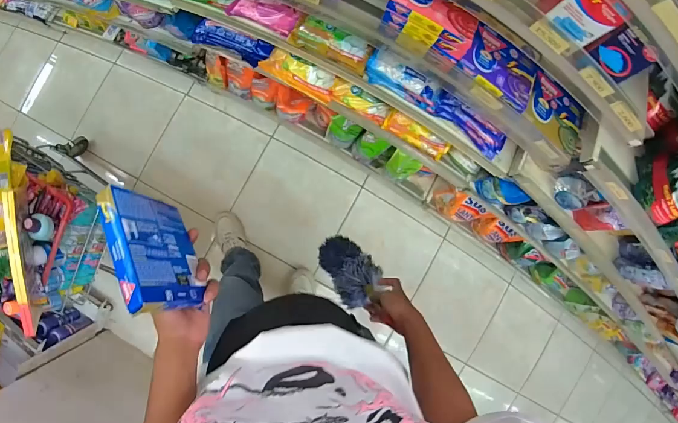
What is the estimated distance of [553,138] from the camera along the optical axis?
1.929 ft

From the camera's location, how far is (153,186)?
1.310 m

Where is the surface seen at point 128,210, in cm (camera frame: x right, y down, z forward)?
(-21.8, -0.4, 34.5)

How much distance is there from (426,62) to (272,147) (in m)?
0.900

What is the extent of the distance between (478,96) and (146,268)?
22.19 inches

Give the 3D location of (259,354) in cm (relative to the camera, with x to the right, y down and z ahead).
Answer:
(-9.5, 17.9, 43.6)

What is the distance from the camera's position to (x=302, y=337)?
462 mm

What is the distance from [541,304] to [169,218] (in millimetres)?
1608

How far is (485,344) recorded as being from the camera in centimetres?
148.8

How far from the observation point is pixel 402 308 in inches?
25.00

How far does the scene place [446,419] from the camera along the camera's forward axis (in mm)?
391

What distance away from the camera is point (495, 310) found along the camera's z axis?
59.42 inches

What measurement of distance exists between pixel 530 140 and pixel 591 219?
32.0 cm

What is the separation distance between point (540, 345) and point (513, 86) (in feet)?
4.572

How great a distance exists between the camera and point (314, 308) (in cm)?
49.7

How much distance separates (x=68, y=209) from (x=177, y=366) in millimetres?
463

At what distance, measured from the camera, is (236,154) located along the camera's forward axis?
136.5 cm

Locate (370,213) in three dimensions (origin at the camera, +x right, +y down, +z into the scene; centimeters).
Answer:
(11.8, 0.7, 140.7)
